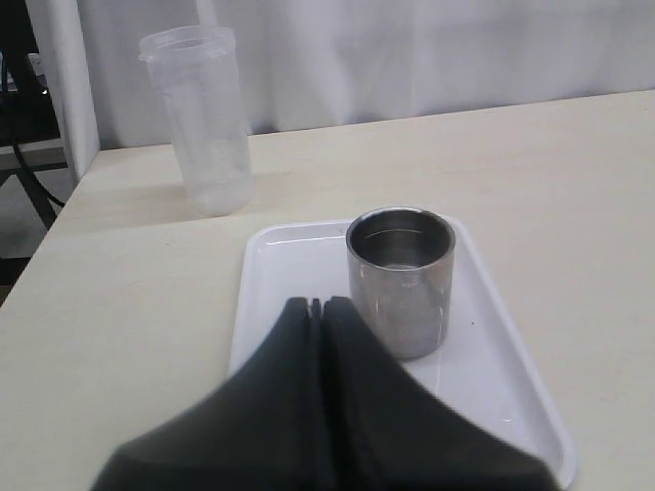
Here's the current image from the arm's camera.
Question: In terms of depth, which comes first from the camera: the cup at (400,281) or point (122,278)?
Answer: the cup at (400,281)

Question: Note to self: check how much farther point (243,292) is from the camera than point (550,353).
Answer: 6cm

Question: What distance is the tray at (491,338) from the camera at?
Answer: 35cm

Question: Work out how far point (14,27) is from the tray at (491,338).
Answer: 70cm

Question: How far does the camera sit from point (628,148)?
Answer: 56cm

